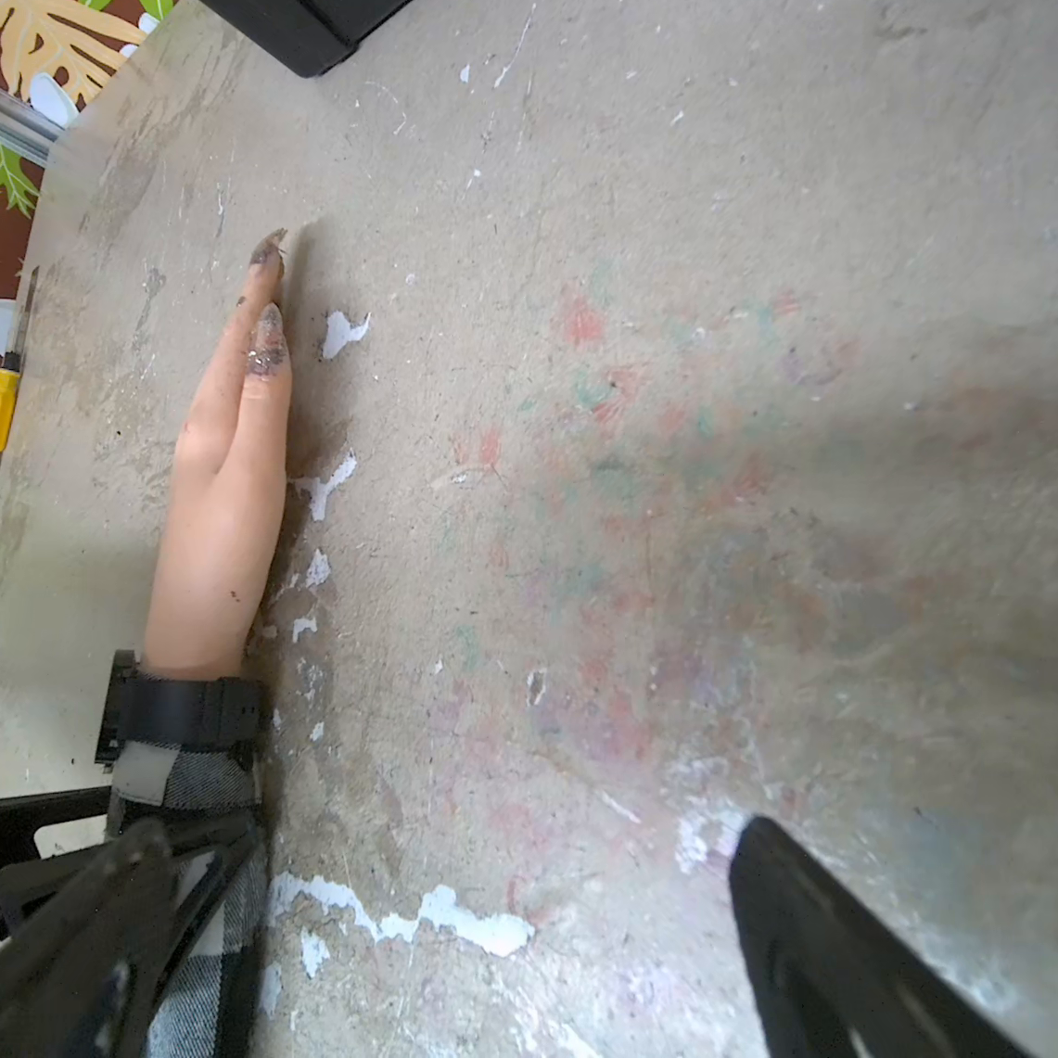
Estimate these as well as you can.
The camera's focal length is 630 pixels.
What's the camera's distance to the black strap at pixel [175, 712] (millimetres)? about 228 mm
